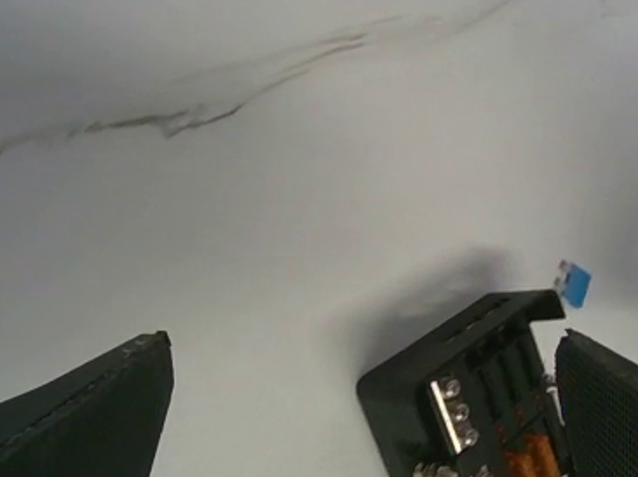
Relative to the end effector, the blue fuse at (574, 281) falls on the right.
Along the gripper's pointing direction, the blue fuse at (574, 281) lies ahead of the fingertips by 4.9 inches.
